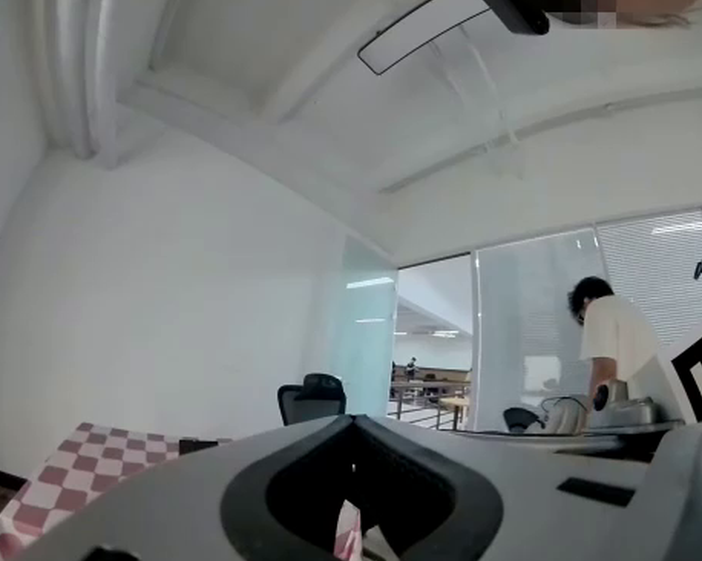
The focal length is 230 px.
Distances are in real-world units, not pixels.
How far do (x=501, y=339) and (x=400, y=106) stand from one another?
237.6 centimetres

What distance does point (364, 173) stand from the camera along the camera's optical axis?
9.546 feet

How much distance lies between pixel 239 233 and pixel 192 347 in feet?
2.77

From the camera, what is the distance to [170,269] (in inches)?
48.30

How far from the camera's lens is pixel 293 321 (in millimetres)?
1776

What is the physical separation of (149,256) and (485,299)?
8.447ft

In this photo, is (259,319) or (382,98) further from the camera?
(382,98)

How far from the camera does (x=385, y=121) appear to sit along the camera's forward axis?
2.20 metres

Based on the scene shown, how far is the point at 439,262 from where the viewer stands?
253.1 centimetres

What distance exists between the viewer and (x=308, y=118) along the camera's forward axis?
7.258 feet

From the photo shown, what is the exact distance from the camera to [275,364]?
1.60 meters

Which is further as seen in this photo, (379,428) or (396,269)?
(396,269)

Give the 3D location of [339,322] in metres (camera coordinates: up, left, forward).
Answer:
(-0.380, 0.104, 2.059)

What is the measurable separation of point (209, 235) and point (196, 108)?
3.912ft

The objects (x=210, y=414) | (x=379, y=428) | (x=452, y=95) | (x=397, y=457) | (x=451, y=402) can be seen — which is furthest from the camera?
(x=451, y=402)

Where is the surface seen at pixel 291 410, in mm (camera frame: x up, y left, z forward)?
(-777, 359, 1246)

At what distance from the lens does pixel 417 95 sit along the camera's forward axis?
187.9cm

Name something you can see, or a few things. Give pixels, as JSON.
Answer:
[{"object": "checkered cloth", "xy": [91, 465]}]
